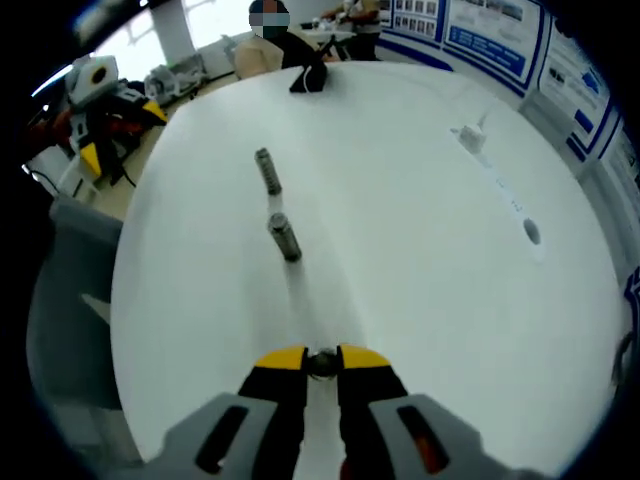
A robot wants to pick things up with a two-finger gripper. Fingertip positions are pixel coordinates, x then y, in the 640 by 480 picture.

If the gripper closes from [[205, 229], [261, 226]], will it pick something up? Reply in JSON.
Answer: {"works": false, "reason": "misses"}

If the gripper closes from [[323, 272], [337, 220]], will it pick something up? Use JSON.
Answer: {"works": false, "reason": "misses"}

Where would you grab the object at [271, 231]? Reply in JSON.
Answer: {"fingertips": [[258, 227], [320, 258]]}

